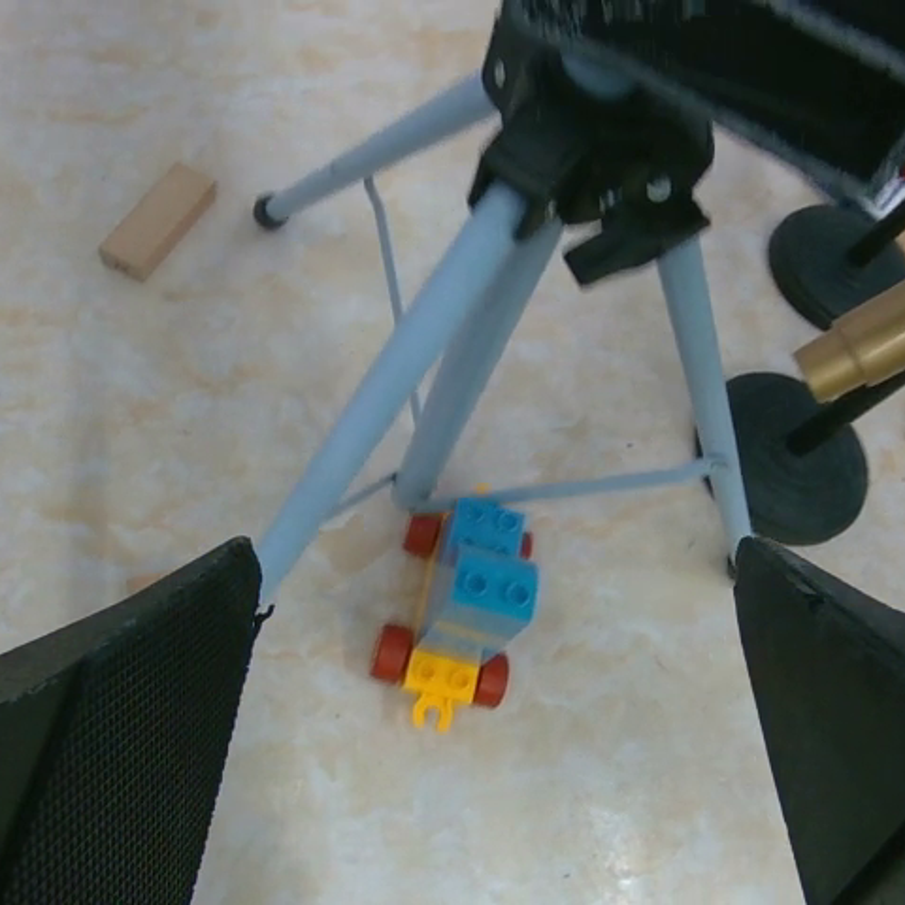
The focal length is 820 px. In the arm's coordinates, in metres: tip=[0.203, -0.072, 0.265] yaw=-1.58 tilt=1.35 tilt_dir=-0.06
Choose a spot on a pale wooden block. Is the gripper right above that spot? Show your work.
Pale wooden block: pixel (176, 202)
Spot straight below the gripper: (355, 743)
Gap right in the image ≈ -0.126 m
Gap up in the image ≈ 0.277 m
Image right, in the arm's axes = (cos(yaw), sin(yaw)) = (cos(-1.58), sin(-1.58)) = (-0.009, -1.000)
Image up, in the arm's axes = (-sin(yaw), cos(yaw)) = (1.000, -0.009)
Move = gap right * image right + gap up * image up = -0.126 * (-0.009, -1.000) + 0.277 * (1.000, -0.009) = (0.278, 0.124) m
Goal = tip + move = (0.203, -0.072) + (0.278, 0.124) = (0.481, 0.052) m
Length of the move = sqrt(0.278^2 + 0.124^2) = 0.304 m
Lined up (within 0.02 m)? 0.304 >= 0.02, so no
